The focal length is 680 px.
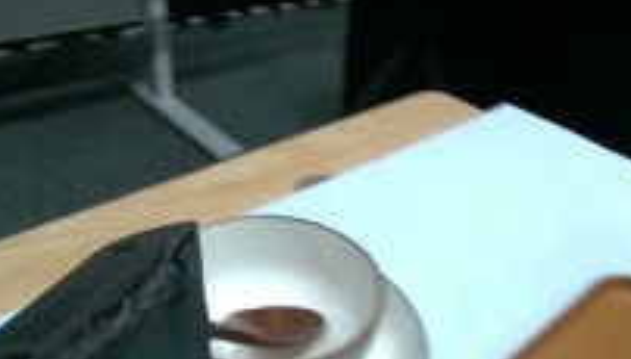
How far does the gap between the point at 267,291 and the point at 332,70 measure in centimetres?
195.5

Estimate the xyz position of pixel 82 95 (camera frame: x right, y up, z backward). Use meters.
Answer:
(-0.625, 0.226, -2.010)

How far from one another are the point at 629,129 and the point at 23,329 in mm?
1319

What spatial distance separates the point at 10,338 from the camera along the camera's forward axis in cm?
6.8

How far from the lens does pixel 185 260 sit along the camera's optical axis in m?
0.088

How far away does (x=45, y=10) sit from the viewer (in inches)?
68.29

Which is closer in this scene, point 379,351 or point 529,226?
point 379,351

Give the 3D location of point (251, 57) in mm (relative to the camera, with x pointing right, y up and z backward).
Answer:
(-198, 396, -2326)

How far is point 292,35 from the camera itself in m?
2.516

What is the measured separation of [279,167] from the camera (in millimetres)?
609

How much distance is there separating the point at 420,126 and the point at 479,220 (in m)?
0.192

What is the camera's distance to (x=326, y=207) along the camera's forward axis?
525mm

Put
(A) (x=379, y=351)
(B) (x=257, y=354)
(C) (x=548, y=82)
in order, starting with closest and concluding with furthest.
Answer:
1. (B) (x=257, y=354)
2. (A) (x=379, y=351)
3. (C) (x=548, y=82)

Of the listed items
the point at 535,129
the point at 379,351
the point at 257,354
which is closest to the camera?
the point at 257,354

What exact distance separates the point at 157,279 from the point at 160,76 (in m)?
1.866

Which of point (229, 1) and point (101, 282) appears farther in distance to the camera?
point (229, 1)

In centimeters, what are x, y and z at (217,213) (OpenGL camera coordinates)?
(-7.4, -2.8, -54.4)

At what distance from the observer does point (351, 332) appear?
0.352 metres

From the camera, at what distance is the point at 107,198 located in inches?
61.88

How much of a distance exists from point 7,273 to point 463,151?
0.376m

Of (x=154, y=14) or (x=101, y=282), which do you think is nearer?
(x=101, y=282)

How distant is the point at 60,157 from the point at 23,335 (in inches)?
68.38

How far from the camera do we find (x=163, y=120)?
190.1 cm
